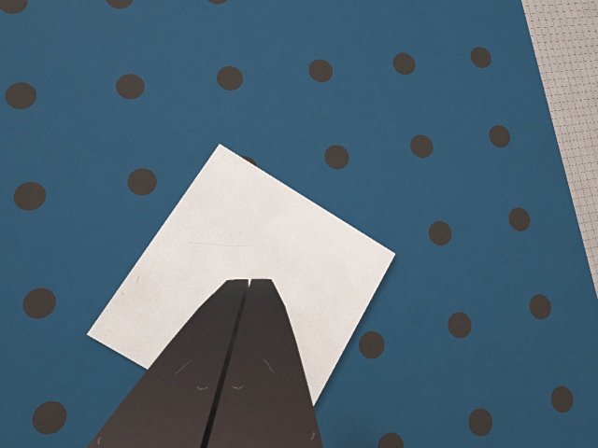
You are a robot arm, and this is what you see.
Input: the spot at <479, 226> vs the spot at <116, 247>, which is further away
Output: The spot at <479, 226>
Input: the tile located at <248, 243> vs the spot at <547, 262>, which is further away
Output: The spot at <547, 262>
Input: Depth estimate for the spot at <307, 170>, please. (in inches) A rough figure will do.
Output: About 6 inches
Input: The spot at <296, 218> is how far from the camera? (in inches) A rough figure will do.
Output: About 5 inches
